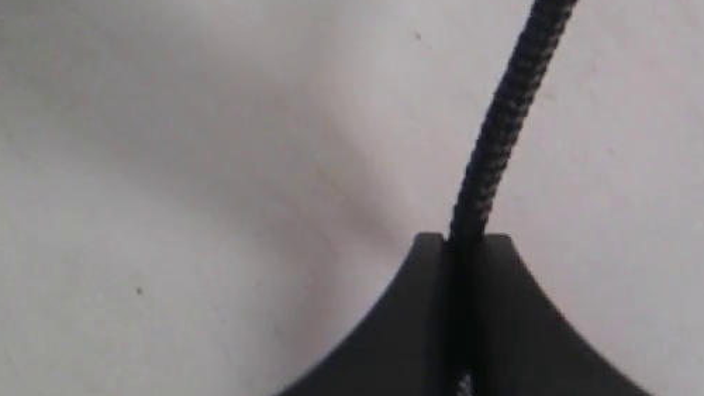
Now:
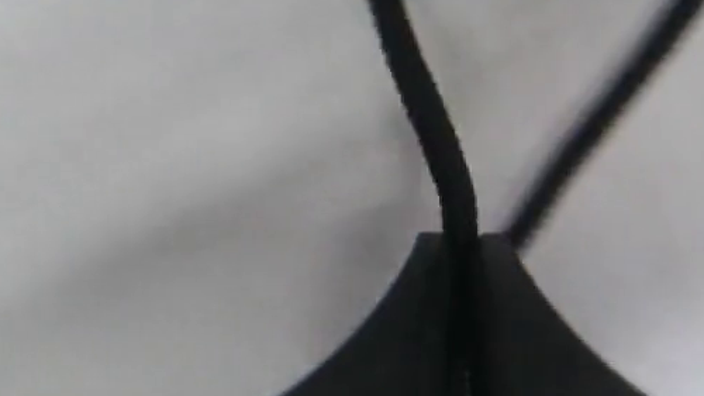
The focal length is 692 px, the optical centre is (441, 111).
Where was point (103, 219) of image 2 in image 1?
[119, 32]
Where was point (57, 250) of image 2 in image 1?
[78, 73]
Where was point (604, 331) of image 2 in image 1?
out of view
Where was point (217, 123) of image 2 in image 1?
out of view
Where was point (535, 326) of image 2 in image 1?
on the gripper
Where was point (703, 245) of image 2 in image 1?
out of view
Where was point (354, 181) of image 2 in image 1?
out of view
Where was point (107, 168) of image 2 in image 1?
out of view
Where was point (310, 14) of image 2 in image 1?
out of view
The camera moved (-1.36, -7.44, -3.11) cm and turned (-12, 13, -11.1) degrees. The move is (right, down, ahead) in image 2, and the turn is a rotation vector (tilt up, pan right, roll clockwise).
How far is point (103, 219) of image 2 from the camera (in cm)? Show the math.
Same point in image 1: (119, 32)
Lens distortion: small
Without the rotation = (119, 32) rotated by (12, -13, 11.1) degrees = (-85, -238)
Disparity in y = -238 - 219 = -457 px
Pixels from centre = -238 - 111 = -349 px
Depth = (focal length · move down - pixels from centre · move ahead) / disparity = (692 · (-7.44) - (-349) · (-3.11)) / (-457) = (-5148.48 - 1085.39) / (-457) = -6233.87 / (-457) = 13.6 cm
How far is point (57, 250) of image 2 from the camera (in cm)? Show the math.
Same point in image 1: (78, 73)
Lens distortion: small
Without the rotation = (78, 73) rotated by (12, -13, 11.1) degrees = (-146, -200)
Disparity in y = -200 - 250 = -450 px
Pixels from centre = -200 - 111 = -311 px
Depth = (focal length · move down - pixels from centre · move ahead) / disparity = (692 · (-7.44) - (-311) · (-3.11)) / (-450) = (-5148.48 - 967.21) / (-450) = -6115.69 / (-450) = 13.6 cm
